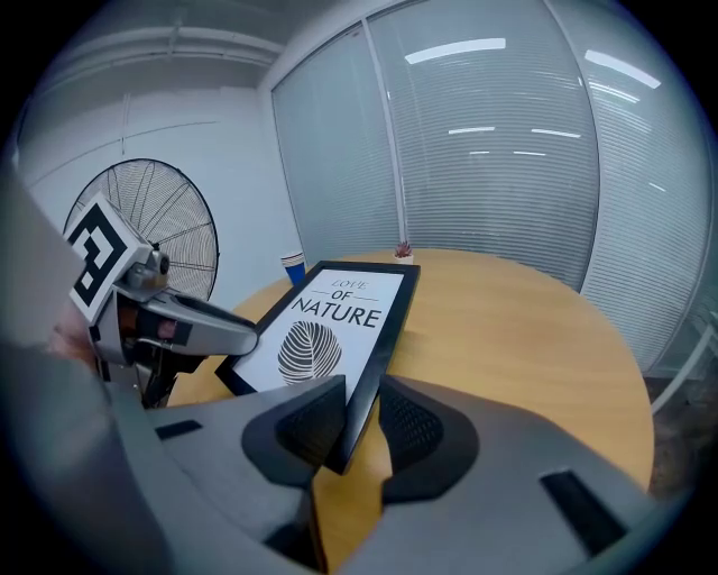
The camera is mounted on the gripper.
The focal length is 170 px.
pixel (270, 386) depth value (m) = 0.123
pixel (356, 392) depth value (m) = 0.124
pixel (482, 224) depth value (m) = 0.759
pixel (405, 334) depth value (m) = 0.277
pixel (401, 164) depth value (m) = 0.849
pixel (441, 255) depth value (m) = 0.636
